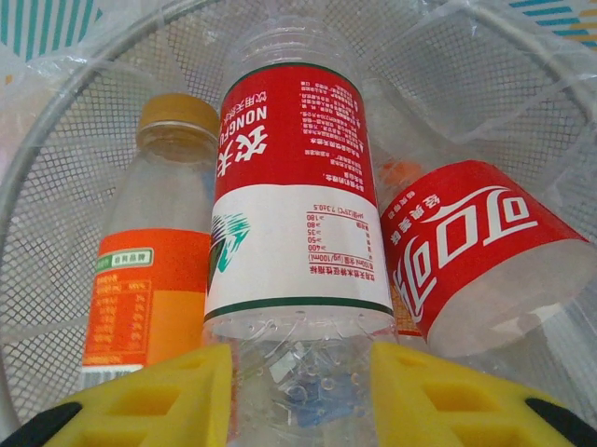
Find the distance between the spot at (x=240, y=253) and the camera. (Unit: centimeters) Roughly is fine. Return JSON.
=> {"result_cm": 11}
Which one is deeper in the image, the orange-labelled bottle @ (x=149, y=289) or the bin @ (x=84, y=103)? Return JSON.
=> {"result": "bin"}
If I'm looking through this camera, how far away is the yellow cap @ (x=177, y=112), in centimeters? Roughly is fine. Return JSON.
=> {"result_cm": 16}
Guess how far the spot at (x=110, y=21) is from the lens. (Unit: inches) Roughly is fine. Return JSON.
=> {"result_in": 7}
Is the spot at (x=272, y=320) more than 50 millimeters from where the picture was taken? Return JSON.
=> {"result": true}
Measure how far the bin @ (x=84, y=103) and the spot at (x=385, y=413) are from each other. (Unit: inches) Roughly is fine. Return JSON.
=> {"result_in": 7}
